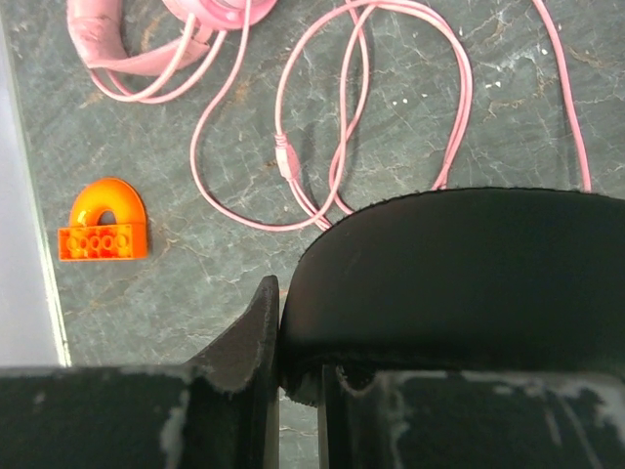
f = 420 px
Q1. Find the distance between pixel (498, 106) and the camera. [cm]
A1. 27.9 cm

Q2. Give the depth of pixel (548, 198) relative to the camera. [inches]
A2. 2.5 in

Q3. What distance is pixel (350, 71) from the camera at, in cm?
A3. 31.2 cm

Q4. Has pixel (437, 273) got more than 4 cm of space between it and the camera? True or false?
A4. true

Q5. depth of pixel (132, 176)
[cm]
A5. 39.8 cm

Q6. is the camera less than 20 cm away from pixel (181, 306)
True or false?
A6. false

